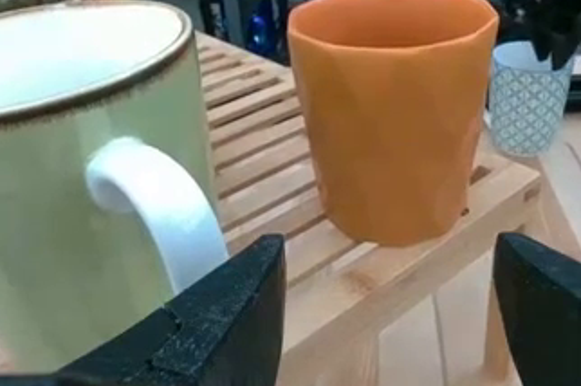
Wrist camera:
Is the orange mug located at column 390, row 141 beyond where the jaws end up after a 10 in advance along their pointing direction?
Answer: no
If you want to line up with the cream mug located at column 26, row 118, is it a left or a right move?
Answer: Horizontally, the cream mug located at column 26, row 118 is offset from the gripper to the left.
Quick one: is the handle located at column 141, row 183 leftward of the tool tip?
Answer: yes
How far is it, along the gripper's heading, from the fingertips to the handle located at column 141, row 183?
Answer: The approach-axis offset between the TCP and the handle located at column 141, row 183 is 2.7 cm.
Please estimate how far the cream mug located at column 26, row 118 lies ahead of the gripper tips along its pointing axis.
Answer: Looking down the gripper's axis, the fingertips are behind the cream mug located at column 26, row 118 by 3.6 cm.
